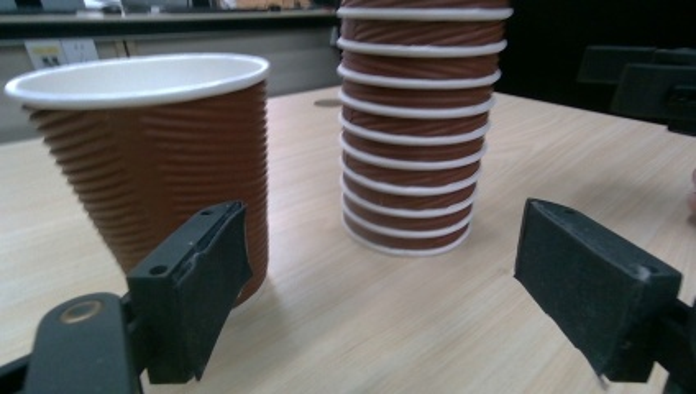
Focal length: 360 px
What is the direct line distance between the spot at pixel (10, 163) and the single cup near (155, 155)? Use metres. No need to be exact. -> 0.33 m
What is the direct line distance between the spot at pixel (478, 225) and the spot at pixel (550, 142)? Use metres. No need to be exact. -> 0.21 m
What is the direct line distance between the spot at pixel (573, 30) and the spot at pixel (35, 286)? Use metres. No need to be exact. -> 0.85 m
What is the direct line distance between the spot at pixel (74, 148) and the spot at pixel (576, 229)? Use metres. No need to be exact. -> 0.14 m
